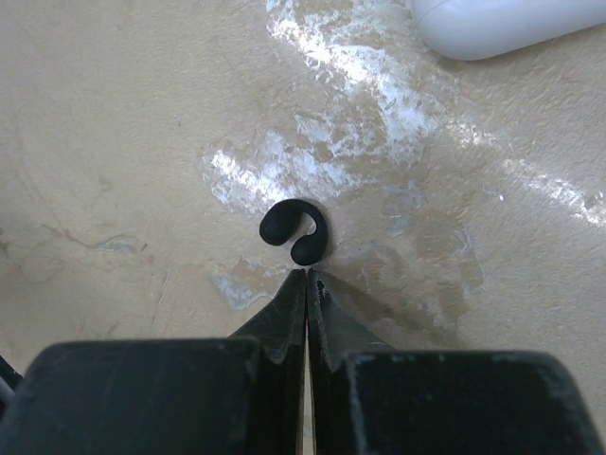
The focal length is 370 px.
distance from camera to point (290, 261):
15.5 cm
farther of point (16, 263) and point (247, 392):
point (16, 263)
spatial distance point (290, 261) to point (38, 242):
15.2 cm
farther one between point (590, 266) and point (185, 245):
point (185, 245)
sensor-to-point (74, 259) distance:
19.7 cm
depth at point (38, 242):
20.5 cm
